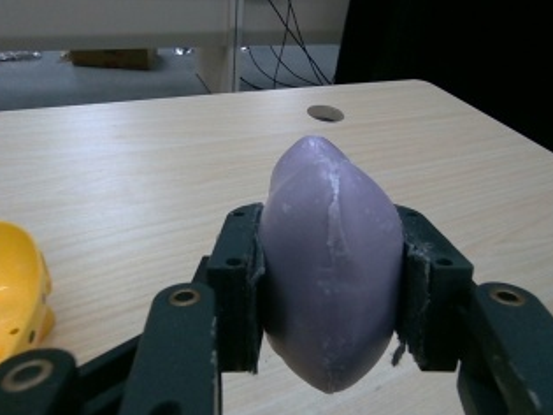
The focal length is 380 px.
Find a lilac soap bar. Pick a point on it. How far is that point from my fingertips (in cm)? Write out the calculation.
Where the fingertips would meet: at (324, 233), depth ≈ 11.4 cm
Lilac soap bar: at (330, 229), depth ≈ 7.2 cm
Forward = object depth - fingertip depth = 7.2 - 11.4 = -4.2 cm
Right of the fingertips ≈ -0.2 cm
Down from the fingertips ≈ -0.3 cm
Total distance = √(forward² + right² + down²) = √((-4.2)² + (-0.2)² + (-0.3)²) = 4.2 cm
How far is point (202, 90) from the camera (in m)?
2.327
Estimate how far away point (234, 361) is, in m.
0.077
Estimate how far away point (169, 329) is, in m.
0.061
